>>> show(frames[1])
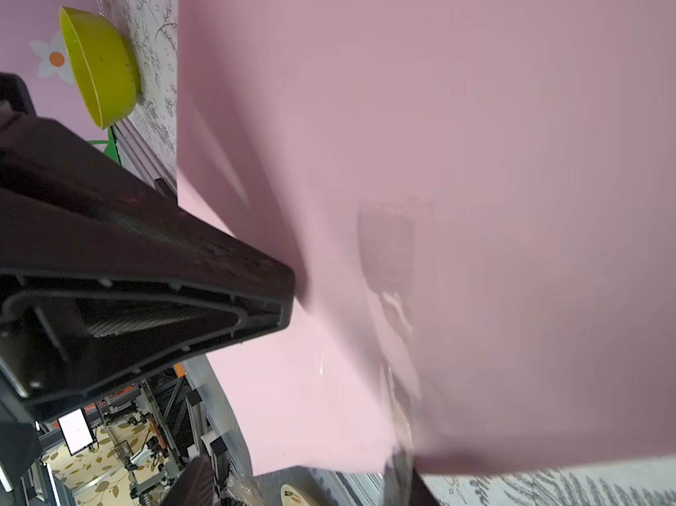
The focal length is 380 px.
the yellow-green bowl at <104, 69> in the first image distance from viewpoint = 0.364 m
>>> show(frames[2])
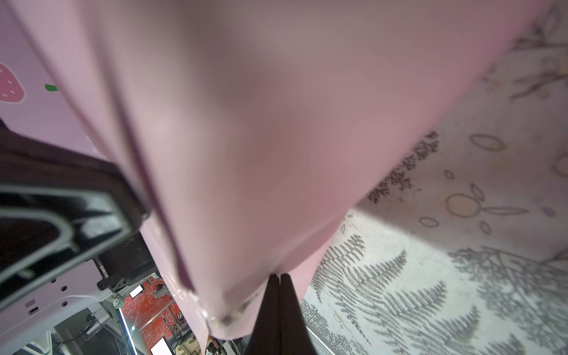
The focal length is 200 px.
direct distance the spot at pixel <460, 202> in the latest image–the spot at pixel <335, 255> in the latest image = 0.080 m
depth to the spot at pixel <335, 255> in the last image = 0.133 m
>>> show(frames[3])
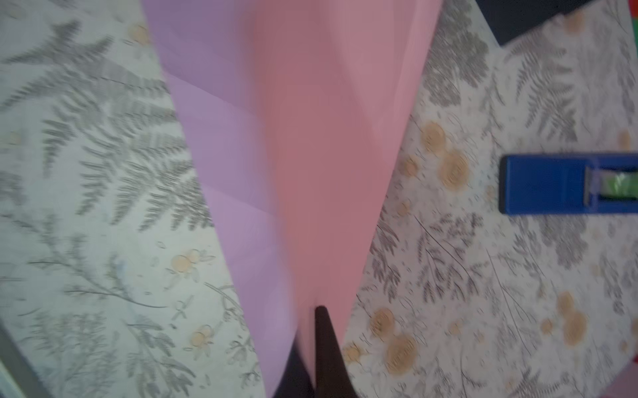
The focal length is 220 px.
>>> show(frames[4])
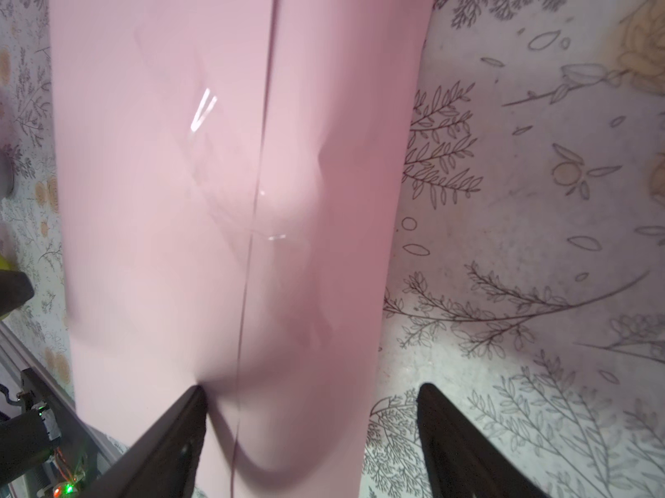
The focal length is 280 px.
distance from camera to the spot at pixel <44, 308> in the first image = 0.085 m
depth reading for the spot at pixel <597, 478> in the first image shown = 0.144 m
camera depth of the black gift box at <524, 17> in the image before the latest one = 0.216 m
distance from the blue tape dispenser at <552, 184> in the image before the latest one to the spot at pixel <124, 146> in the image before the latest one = 0.355 m
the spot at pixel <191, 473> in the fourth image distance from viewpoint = 0.082 m
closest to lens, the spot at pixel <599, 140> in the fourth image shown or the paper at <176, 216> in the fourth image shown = the paper at <176, 216> in the fourth image shown
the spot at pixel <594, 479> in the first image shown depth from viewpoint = 0.145 m
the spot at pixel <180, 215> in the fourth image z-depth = 0.079 m
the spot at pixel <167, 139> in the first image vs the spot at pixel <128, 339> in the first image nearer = the spot at pixel <128, 339> in the first image
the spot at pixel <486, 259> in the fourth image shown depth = 0.119 m
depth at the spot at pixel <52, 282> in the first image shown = 0.074 m
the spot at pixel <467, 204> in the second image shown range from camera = 0.069 m
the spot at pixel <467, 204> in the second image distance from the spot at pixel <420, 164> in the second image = 0.019 m
